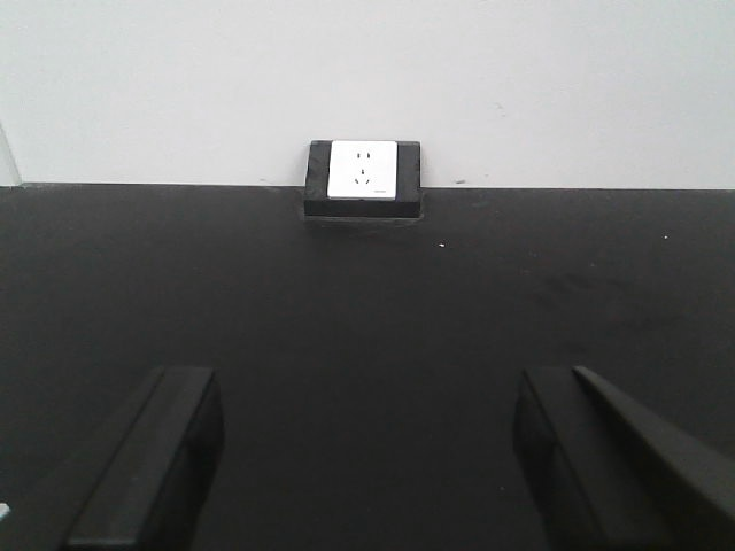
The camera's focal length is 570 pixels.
- I'm about to grab the wall socket at (363,167). How wide is it in inches? Format: JSON
- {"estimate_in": 3.4}
- depth from camera for the wall socket at (363,167)
I need it in inches. Format: JSON
- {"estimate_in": 28.6}
